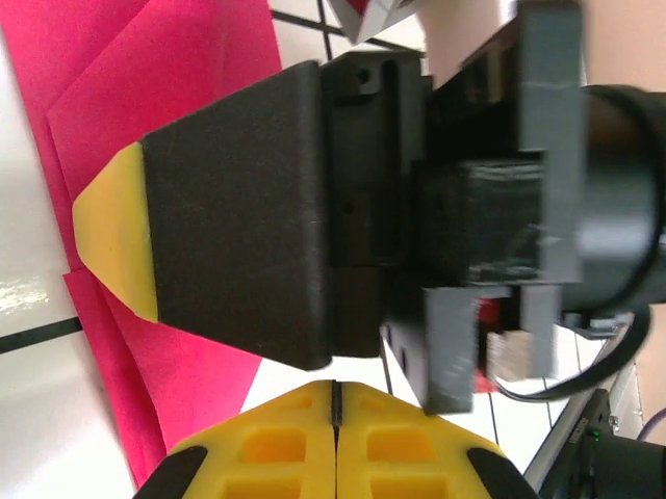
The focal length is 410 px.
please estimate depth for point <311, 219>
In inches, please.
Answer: 3.0in.
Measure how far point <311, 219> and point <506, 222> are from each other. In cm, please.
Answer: 3.4cm.
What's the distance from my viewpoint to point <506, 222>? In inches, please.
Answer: 2.4in.
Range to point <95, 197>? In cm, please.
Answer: 8.8cm.
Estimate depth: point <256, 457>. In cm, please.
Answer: 7.1cm.
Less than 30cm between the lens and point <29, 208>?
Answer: Yep.
